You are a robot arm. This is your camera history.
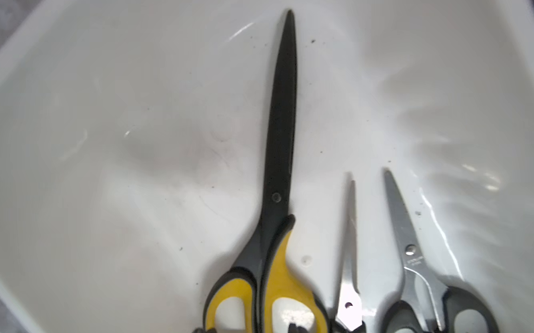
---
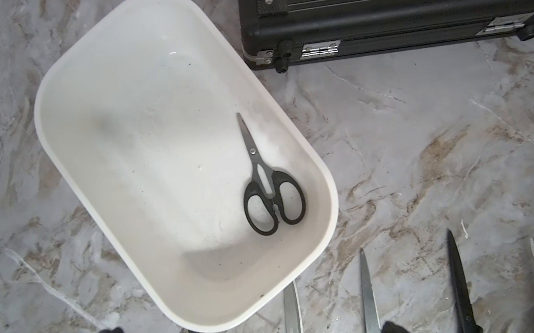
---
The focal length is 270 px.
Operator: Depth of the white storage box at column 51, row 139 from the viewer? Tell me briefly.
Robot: The white storage box at column 51, row 139 sits about 21 centimetres away.
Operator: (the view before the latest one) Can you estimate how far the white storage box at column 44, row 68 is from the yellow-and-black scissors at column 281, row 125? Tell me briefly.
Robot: I'd say 9 centimetres.
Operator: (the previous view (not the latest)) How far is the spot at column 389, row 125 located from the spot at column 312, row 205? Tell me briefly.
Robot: About 5 centimetres.
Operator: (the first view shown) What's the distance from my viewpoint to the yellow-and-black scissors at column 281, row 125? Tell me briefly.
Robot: The depth is 13 centimetres.
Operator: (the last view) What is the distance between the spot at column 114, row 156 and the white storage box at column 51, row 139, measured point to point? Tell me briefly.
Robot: It's about 6 centimetres.
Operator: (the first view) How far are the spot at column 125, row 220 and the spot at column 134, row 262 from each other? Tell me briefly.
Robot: About 2 centimetres apart.
